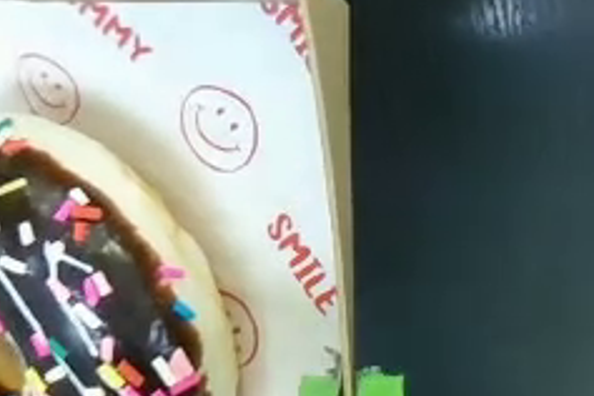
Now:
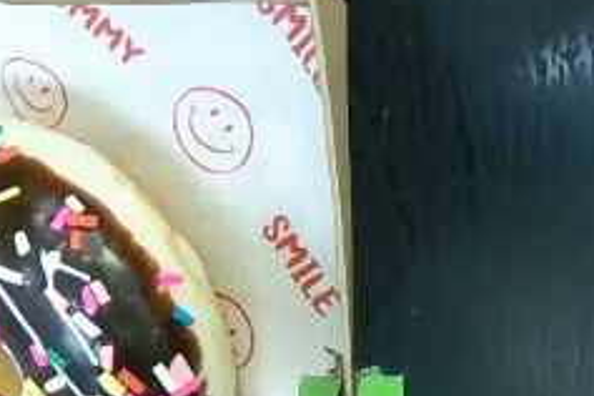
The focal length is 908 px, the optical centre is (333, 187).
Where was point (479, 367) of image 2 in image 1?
[401, 93]
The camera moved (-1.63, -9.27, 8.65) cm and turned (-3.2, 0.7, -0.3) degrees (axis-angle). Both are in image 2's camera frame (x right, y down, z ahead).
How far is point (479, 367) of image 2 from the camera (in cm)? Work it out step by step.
Same point in image 1: (401, 93)
Lens distortion: small
Without the rotation = (401, 93) rotated by (3.2, -0.7, 0.3) degrees = (391, 42)
Shift in y = 42 − 367 = -325 px
Pixels from centre = 42 − 187 = -145 px
Depth = (focal length × move down − pixels from centre × move ahead) / shift = (908 × (-9.27) − (-145) × 8.65) / (-325) = (-8417.16 − (-1254.25)) / (-325) = -7162.91 / (-325) = 22.0 cm
